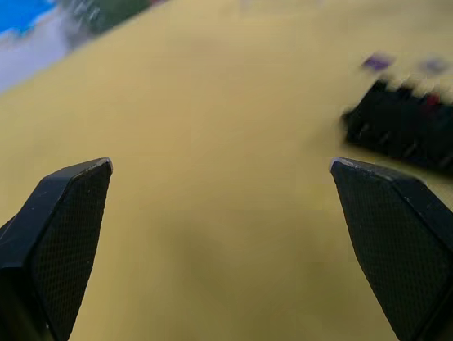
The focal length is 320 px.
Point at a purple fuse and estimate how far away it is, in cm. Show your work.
Location: (377, 62)
Opposite edges: (367, 58), (388, 66)
Size in the image = sqrt((388 - 367)**2 + (66 - 58)**2) = 22 px
Physical size ~ 1.9 cm
Distance from the camera = focal length * physical size / size in the image = 320 * 1.9 / 22 = 27.6 cm
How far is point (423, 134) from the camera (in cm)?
18.6
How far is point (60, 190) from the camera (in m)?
0.07
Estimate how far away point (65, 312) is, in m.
0.07
